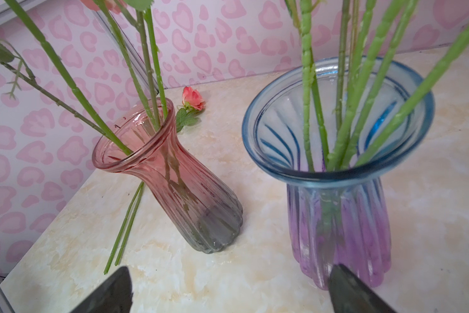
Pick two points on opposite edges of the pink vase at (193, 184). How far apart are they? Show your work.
Physical size ≈ 22.1 cm
Opposite edges: (117, 120), (241, 224)
Apparent size = √((241 − 117)² + (224 − 120)²) = 162 px
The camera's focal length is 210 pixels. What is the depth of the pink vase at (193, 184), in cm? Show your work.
Distance from the camera = focal length × physical size ÷ apparent size = 210 × 22.1 ÷ 162 = 28.6 cm
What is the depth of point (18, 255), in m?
0.60
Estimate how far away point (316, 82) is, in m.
0.15
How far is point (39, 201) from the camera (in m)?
0.63
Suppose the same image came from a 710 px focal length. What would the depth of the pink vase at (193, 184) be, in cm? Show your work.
Distance from the camera = focal length × physical size ÷ apparent size = 710 × 22.1 ÷ 162 = 96.9 cm
